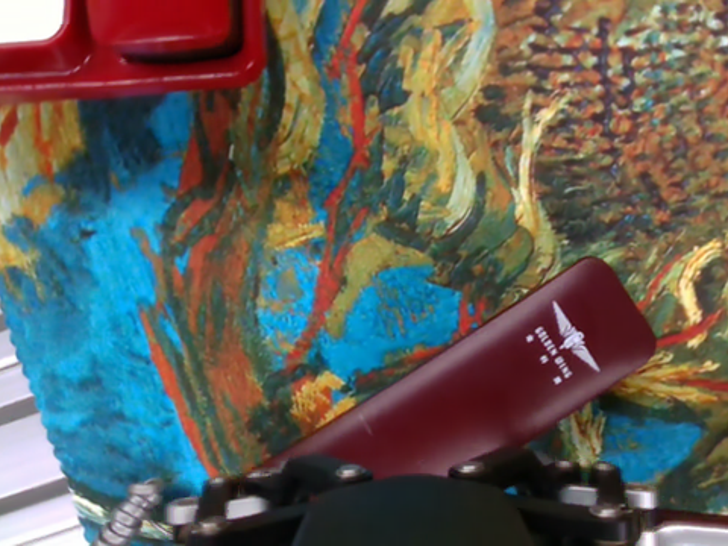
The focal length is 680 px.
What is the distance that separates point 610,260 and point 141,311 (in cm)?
20.5

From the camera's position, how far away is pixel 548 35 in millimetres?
282

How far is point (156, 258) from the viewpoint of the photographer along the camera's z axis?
0.309m

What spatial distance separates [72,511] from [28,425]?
0.145 feet

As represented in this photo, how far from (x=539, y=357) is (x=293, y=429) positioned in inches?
4.59

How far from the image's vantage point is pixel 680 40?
275 millimetres

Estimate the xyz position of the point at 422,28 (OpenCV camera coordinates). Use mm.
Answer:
(25, -102, 288)

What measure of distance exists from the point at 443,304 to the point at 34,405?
191 millimetres

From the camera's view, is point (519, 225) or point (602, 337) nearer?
point (602, 337)

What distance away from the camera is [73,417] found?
32.0cm

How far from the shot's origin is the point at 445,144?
29.0cm

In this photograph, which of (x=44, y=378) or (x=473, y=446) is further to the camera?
(x=44, y=378)

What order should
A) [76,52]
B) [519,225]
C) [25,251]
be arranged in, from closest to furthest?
[76,52]
[519,225]
[25,251]

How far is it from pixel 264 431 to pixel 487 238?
0.130 meters

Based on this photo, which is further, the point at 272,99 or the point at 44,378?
the point at 44,378

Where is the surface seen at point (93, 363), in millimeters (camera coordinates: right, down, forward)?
(-121, 40, 317)

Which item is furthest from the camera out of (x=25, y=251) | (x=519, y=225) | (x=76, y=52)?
(x=25, y=251)

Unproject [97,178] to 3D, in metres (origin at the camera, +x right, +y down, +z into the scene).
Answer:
(-0.116, -0.041, 0.311)

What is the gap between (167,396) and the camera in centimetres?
31.3

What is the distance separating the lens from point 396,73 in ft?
0.954

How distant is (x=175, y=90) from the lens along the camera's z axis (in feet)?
0.844

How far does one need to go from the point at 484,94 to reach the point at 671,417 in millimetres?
158

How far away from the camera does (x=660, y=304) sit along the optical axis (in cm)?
28.2
